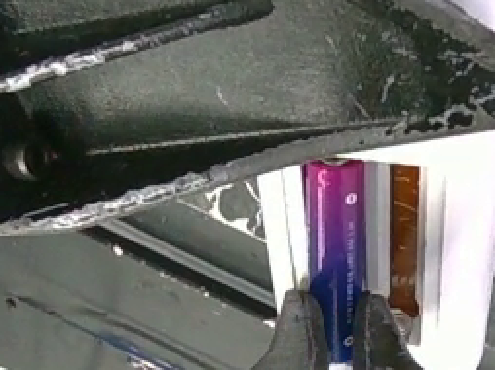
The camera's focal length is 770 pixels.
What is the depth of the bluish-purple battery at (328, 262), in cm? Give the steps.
Physical span ≈ 1.0 cm
Endpoints: (308, 262), (365, 262)
Span in pixels = 365 - 308 = 57 px
Distance = focal length × physical span / span in pixels = 770 × 1.0 / 57 = 13.5 cm
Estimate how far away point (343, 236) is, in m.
0.133
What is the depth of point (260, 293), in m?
0.385
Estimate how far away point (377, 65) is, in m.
0.102
